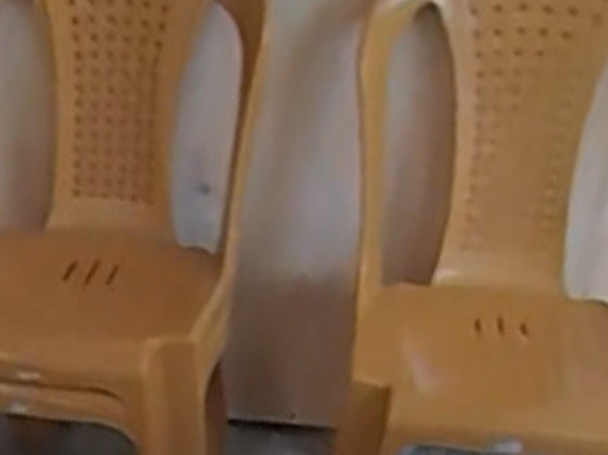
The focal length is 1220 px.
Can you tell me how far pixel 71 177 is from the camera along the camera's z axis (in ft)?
5.62

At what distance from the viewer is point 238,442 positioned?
6.851 feet

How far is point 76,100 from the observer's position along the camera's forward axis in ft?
5.53

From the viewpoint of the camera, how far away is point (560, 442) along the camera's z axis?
1422mm

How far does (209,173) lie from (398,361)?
47.4cm

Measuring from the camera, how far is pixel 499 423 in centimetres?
136.7

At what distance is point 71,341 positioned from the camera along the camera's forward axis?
1667mm

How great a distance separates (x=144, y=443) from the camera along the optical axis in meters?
1.50

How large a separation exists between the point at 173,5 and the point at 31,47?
20.4 cm

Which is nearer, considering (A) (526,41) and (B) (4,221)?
(A) (526,41)

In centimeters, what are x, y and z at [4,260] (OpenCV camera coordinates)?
(-43.8, 4.7, 176.3)

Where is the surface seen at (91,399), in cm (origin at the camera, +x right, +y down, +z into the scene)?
(-27.1, 21.9, 154.1)

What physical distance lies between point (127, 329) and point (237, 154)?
325 mm

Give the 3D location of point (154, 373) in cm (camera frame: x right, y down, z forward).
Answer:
(-17.9, 17.6, 146.2)

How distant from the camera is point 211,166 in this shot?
176.7 centimetres

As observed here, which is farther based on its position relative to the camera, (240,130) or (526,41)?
(240,130)

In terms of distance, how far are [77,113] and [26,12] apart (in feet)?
0.51

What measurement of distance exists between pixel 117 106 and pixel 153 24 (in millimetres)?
134

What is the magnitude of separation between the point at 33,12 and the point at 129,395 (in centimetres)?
53.6

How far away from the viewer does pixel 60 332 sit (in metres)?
1.69
